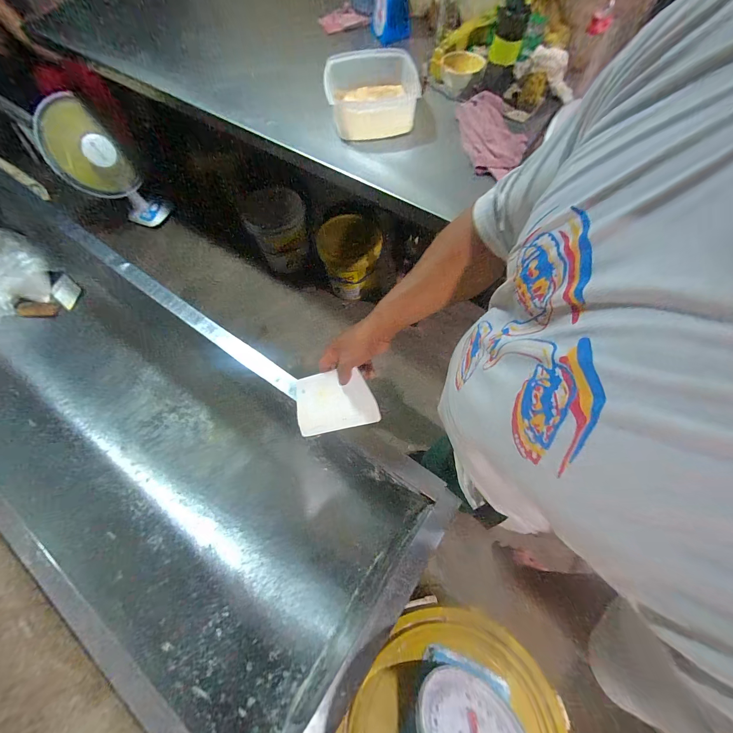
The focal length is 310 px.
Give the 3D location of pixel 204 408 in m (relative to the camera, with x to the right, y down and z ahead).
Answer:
(-0.475, 0.123, 0.911)

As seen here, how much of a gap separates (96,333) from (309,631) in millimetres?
1075

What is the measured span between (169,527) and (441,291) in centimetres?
83.3

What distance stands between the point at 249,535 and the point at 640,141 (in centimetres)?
93.3

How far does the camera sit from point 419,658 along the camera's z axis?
0.633m

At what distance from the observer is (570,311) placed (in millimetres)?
215

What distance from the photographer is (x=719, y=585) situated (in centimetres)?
12.9

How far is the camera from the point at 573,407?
19.2 cm

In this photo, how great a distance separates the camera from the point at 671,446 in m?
0.145

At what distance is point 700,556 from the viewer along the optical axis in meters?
0.134

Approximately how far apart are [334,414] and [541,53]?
1136 mm

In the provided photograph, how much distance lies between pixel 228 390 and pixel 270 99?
1.028 meters

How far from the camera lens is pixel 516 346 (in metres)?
0.272

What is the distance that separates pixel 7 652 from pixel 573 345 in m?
0.786

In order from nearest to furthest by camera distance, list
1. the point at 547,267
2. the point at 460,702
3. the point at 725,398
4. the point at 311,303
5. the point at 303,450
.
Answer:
the point at 725,398
the point at 547,267
the point at 460,702
the point at 303,450
the point at 311,303

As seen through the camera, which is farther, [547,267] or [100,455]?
[100,455]

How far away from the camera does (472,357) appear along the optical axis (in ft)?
1.202

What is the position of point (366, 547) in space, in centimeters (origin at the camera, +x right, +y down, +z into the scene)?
(0.0, 44.9, 77.0)

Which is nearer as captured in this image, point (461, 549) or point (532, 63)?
point (532, 63)

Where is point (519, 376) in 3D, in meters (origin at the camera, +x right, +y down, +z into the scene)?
(0.127, 0.009, 0.258)

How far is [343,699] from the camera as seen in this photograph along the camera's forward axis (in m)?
0.447

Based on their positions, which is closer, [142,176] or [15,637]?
[15,637]

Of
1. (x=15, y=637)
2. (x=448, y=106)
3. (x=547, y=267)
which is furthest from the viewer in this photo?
(x=448, y=106)
